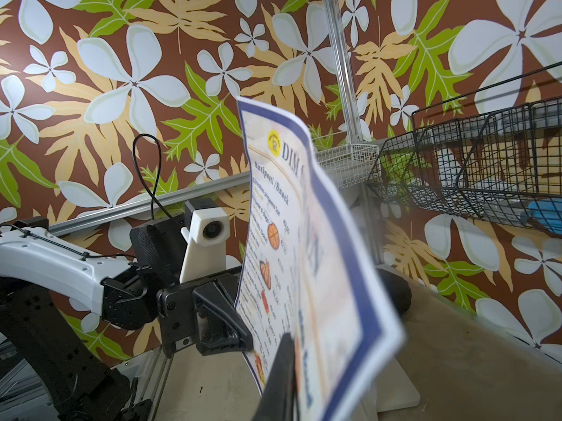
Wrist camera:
- how far away is point (462, 118) from point (118, 53)
A: 3.63 m B: 1.72 m C: 0.38 m D: 0.81 m
- D
- Judging from the image, how far is point (545, 183) from point (543, 363)?
A: 0.20 m B: 0.29 m C: 0.14 m
- B
- Estimate how far from the lens point (401, 271) is.
A: 0.36 m B: 0.78 m C: 0.17 m
- B
- Report the point-to-point distance between point (125, 401) and point (401, 271).
A: 0.78 m B: 0.47 m C: 0.28 m D: 0.17 m
- A
- From this vantage point, how far off is point (545, 183)?
A: 0.34 m B: 0.65 m
- A
